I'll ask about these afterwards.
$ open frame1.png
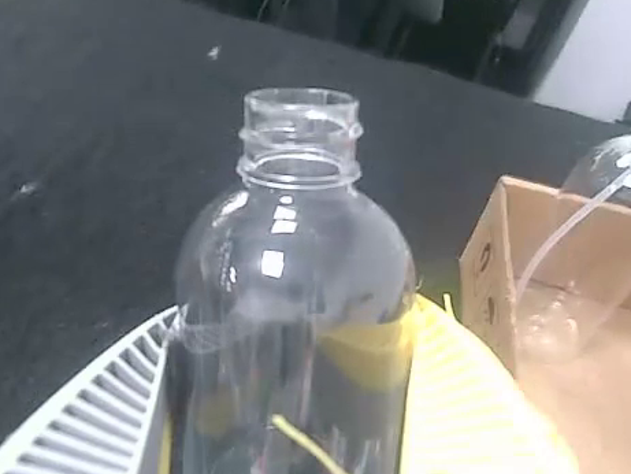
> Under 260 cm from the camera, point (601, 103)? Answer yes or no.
Yes.
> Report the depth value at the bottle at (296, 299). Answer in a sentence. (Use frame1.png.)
The distance from the camera to the bottle at (296, 299) is 10.0 cm.
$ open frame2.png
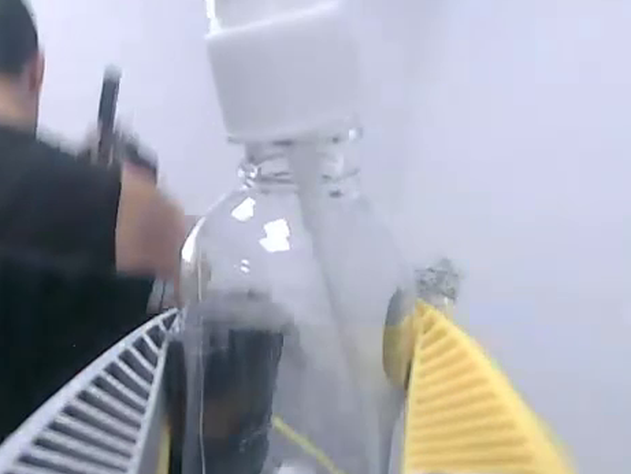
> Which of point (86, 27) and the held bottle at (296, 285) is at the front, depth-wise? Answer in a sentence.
Between point (86, 27) and the held bottle at (296, 285), the one closer to the camera is the held bottle at (296, 285).
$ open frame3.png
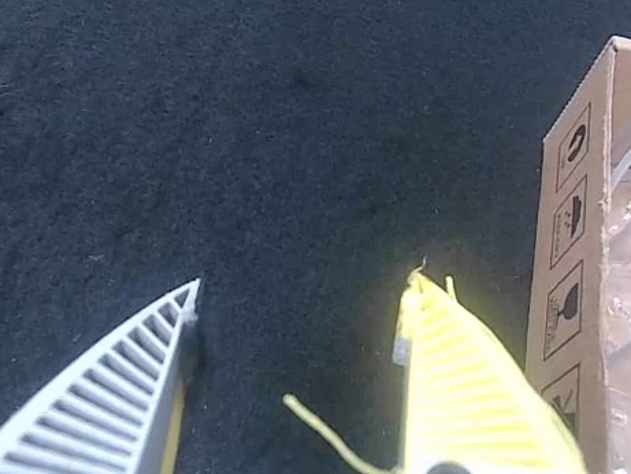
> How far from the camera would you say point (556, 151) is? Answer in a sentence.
In camera coordinates, point (556, 151) has a depth of 23.1 cm.
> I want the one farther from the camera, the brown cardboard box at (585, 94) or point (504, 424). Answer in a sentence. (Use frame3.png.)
Looking at the brown cardboard box at (585, 94) and point (504, 424), the one further back is the brown cardboard box at (585, 94).
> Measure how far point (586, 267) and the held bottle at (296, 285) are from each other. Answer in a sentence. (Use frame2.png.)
From point (586, 267) to the held bottle at (296, 285) it is 96.4 cm.
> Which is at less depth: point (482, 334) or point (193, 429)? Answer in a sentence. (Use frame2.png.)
Looking at point (482, 334) and point (193, 429), what sits nearer the lens is point (193, 429).
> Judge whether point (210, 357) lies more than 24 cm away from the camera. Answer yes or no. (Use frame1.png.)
No.
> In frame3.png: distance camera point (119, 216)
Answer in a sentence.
The estimated depth of point (119, 216) from the camera is 20.6 cm.
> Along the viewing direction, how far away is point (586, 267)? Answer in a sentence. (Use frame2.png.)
The picture puts point (586, 267) at a depth of 97.5 cm.
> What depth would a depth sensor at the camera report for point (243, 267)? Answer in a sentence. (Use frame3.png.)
Judging by eye, point (243, 267) is 20.4 cm from the camera.
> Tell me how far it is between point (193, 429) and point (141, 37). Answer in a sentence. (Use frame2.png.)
Point (193, 429) and point (141, 37) sit about 174.3 cm from each other.
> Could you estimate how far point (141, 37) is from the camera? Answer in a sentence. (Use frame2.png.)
Judging by eye, point (141, 37) is 168.7 cm from the camera.
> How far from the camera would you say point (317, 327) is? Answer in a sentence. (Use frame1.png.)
Seen from the camera, point (317, 327) lies at a depth of 10.1 cm.
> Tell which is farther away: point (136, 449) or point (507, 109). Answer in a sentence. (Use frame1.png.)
Between point (507, 109) and point (136, 449), the one that lies farther from the camera is point (507, 109).
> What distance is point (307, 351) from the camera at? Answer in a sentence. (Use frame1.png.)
The camera sees point (307, 351) at a depth of 10.1 cm.
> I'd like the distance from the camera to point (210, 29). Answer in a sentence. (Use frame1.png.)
Judging by eye, point (210, 29) is 40.9 cm from the camera.
